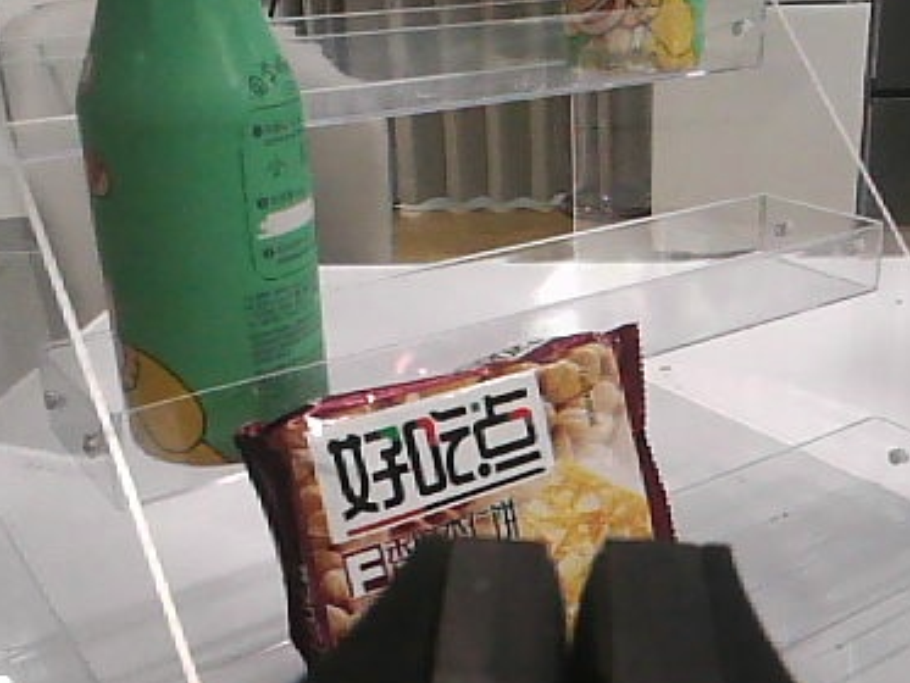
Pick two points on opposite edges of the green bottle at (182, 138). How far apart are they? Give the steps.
Physical span ≈ 6.3 cm
Edges: (86, 153), (303, 120)
Span in the image = √((303 - 86)² + (153 - 120)²) = 219 px
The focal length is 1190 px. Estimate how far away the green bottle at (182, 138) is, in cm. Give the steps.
Distance from the camera = focal length · physical span / span in the image = 1190 · 6.3 / 219 = 34.2 cm
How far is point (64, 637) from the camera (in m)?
0.47
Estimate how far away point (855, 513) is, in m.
0.55
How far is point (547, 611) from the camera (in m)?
0.10
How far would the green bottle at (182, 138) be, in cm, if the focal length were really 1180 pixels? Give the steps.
Distance from the camera = focal length · physical span / span in the image = 1180 · 6.3 / 219 = 33.9 cm
